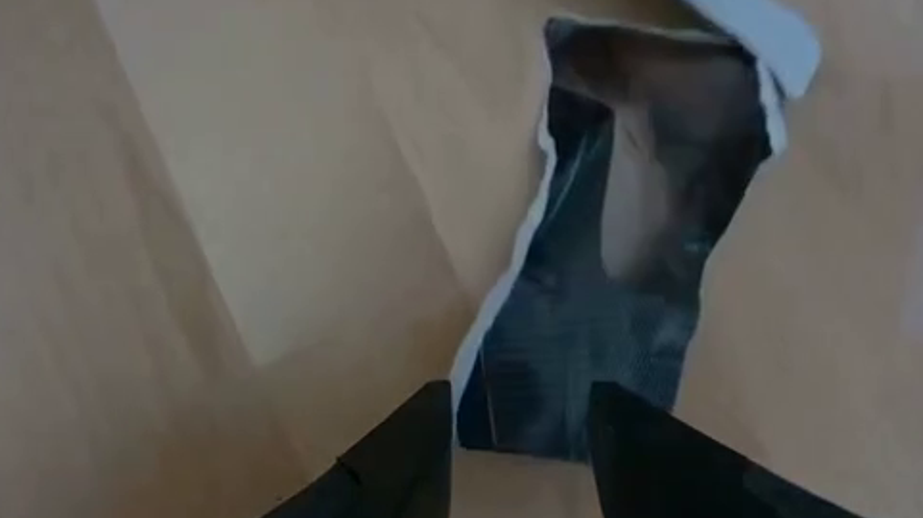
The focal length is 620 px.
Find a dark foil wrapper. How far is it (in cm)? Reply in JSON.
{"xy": [620, 277], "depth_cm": 12.5}
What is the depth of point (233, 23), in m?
0.122
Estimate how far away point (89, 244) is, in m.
0.114
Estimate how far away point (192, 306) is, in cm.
11.5
